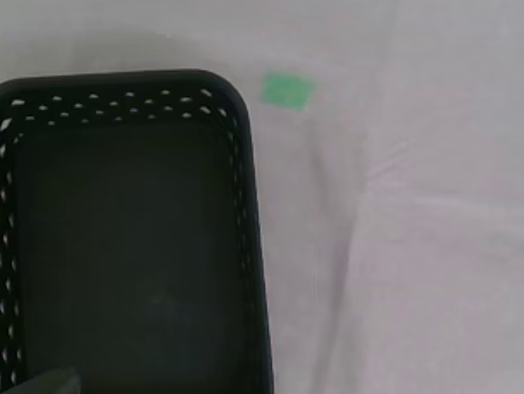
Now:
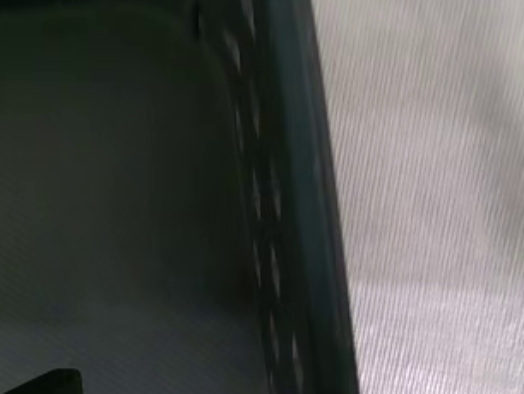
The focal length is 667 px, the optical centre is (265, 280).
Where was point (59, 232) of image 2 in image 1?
[168, 194]
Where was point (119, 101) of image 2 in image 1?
[191, 153]
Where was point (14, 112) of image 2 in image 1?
[157, 154]
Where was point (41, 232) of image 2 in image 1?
[162, 193]
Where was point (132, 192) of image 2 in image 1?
[194, 182]
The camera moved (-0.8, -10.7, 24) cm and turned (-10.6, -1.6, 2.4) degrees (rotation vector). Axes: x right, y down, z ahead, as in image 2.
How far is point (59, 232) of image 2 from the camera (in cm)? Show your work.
In image 1: (168, 194)
Lens distortion: small
Without the rotation = (168, 194) rotated by (10.6, 1.6, -2.4) degrees = (177, 69)
Shift in y = 69 - 232 = -163 px
Pixels from centre = 69 - 280 = -211 px
Depth = (focal length * move down - pixels from centre * move ahead) / shift = (667 * (-10.7) - (-211) * 24) / (-163) = (-7136.9 - (-5064)) / (-163) = -2072.9 / (-163) = 12.7 cm
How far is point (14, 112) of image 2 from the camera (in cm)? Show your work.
In image 1: (157, 154)
Lens distortion: small
Without the rotation = (157, 154) rotated by (10.6, 1.6, -2.4) degrees = (163, 25)
Shift in x = 163 - 14 = 149 px
Pixels from centre = 163 - 265 = -102 px
Depth = (focal length * move right - pixels from centre * move ahead) / shift = (667 * (-0.8) - (-102) * 24) / 149 = (-533.6 - (-2448)) / 149 = 1914.4 / 149 = 12.8 cm
